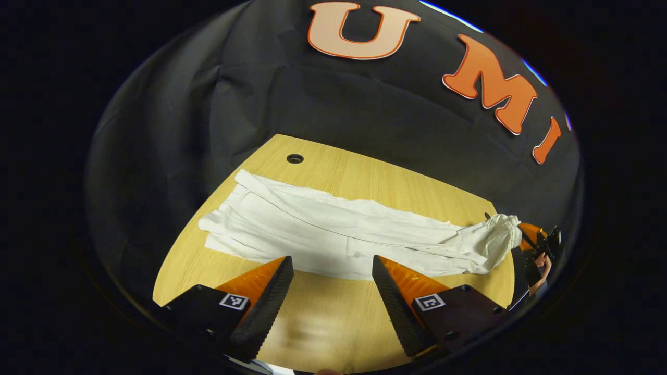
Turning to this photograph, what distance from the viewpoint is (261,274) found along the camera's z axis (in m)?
0.103

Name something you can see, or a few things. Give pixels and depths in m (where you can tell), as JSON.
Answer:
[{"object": "cuffs", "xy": [224, 218], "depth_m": 0.297}, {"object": "dark cloth wall", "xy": [365, 114], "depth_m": 0.480}, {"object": "wooden table", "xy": [333, 317]}]

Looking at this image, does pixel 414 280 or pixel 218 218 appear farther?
pixel 218 218

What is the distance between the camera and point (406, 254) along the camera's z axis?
1.017 feet

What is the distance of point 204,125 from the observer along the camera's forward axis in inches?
15.46

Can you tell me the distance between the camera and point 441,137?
0.446 meters

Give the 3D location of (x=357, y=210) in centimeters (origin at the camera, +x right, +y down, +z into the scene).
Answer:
(6.0, 5.4, 39.7)

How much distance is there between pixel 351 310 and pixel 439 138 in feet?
1.939

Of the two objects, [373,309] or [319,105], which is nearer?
[373,309]

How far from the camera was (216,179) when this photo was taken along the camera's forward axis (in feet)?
1.748

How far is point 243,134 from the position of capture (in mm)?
487

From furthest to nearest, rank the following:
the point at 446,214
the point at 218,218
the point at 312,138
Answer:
the point at 312,138
the point at 446,214
the point at 218,218

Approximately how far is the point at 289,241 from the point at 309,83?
506 mm

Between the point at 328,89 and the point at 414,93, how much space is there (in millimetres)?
262

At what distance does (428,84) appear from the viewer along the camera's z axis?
32.7cm

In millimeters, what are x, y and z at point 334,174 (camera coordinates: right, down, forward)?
(7, -53, 499)

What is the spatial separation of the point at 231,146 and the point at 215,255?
0.423m

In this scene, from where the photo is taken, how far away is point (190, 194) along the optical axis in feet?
1.530
